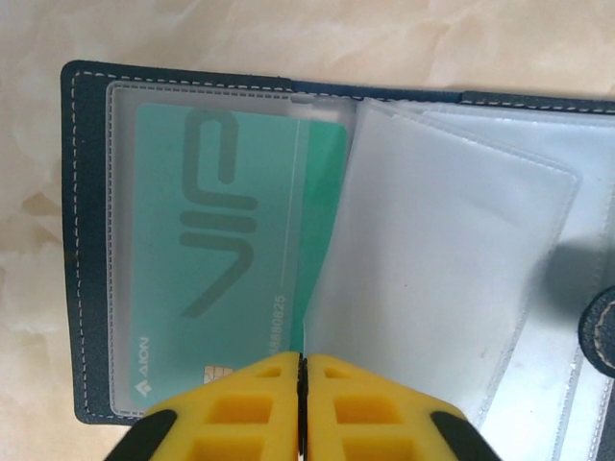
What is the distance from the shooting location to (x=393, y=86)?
3.93 inches

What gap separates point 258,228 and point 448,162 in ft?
0.183

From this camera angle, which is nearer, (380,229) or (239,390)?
(239,390)

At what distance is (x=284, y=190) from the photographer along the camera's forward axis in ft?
0.357

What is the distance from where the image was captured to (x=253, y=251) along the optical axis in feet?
0.371

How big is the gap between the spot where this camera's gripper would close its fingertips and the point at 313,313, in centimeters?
2.2

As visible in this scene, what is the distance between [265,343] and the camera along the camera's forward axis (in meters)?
0.117

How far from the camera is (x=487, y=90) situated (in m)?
0.096

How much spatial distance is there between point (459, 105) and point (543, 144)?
0.024m

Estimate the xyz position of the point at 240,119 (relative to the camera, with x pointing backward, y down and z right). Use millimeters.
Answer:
(-107, -32, -17)

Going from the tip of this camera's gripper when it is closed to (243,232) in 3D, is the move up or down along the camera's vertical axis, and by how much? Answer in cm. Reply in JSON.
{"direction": "up", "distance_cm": 3.4}

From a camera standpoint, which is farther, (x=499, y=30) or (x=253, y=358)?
(x=253, y=358)

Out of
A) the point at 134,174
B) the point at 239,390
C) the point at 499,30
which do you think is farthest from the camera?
the point at 134,174

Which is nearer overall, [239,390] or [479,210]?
[239,390]

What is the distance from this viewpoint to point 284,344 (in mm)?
117

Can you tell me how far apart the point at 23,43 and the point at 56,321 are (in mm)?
88

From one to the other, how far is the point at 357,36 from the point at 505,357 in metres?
0.099

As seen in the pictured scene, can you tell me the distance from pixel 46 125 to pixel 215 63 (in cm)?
5.8

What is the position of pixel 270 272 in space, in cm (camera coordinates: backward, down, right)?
(-11.3, 1.2, -0.9)

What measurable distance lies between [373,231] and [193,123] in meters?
0.060

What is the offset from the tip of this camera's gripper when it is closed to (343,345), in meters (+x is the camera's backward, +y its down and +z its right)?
(-0.019, -0.001, 0.012)

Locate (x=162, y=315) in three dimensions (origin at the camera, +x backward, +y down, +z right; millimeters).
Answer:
(-120, 26, -44)

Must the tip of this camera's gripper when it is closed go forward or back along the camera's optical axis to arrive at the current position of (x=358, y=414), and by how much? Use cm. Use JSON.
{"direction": "back", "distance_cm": 2.3}

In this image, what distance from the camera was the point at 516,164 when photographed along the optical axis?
9.8cm

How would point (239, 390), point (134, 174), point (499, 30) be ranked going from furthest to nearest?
point (134, 174)
point (499, 30)
point (239, 390)

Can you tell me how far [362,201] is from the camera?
10.5 cm

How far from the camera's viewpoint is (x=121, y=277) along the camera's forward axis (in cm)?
12.0
